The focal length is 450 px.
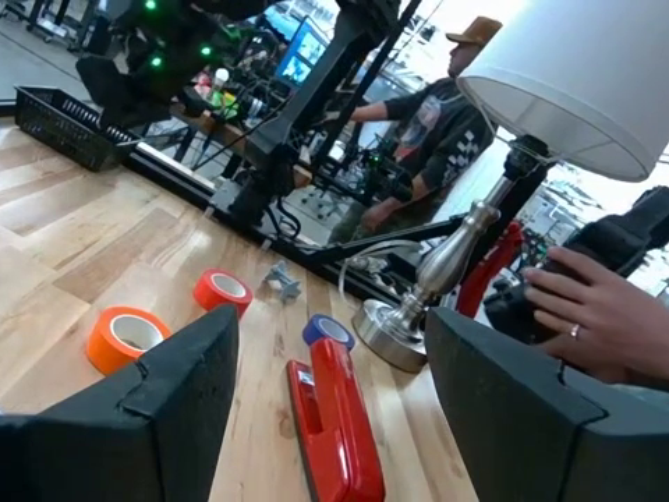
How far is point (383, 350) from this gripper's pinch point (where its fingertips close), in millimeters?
565

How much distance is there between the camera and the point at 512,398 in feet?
0.24

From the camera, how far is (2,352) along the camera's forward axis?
0.28 m

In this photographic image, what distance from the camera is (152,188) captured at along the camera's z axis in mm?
695

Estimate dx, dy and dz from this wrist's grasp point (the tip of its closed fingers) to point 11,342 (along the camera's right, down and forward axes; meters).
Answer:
(-0.226, 0.044, 0.183)

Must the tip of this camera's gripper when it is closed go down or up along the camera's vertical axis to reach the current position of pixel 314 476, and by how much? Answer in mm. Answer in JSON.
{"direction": "down", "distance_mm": 155}

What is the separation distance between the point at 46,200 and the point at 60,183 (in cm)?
6.1

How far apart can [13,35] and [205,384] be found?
5083 millimetres

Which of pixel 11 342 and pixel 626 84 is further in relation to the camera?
pixel 626 84

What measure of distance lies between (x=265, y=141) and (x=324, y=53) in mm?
162

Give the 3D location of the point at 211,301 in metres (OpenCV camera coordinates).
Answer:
(-0.134, 0.055, 0.478)

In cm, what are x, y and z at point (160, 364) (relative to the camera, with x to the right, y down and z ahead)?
(-2.8, 1.8, 7.1)

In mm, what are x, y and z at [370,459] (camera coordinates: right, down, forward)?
(26, 159, 346)

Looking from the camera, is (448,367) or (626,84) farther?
(626,84)

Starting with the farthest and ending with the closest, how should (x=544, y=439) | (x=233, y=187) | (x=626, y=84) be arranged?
(x=233, y=187) > (x=626, y=84) > (x=544, y=439)

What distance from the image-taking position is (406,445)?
49.0 cm

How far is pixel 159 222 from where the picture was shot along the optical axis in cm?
60.6

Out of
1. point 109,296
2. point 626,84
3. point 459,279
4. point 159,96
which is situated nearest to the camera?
point 109,296

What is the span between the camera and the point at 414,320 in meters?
0.68

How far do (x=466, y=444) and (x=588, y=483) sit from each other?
32 millimetres

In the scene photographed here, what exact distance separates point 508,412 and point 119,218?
0.56 m

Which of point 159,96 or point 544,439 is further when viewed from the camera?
point 159,96

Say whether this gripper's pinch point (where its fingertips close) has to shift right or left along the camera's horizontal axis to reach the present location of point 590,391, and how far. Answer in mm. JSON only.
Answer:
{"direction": "right", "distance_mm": 37}

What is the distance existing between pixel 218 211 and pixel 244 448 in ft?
1.52

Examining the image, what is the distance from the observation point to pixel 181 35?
50.1 centimetres

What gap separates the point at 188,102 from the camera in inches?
25.25

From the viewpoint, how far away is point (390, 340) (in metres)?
0.66
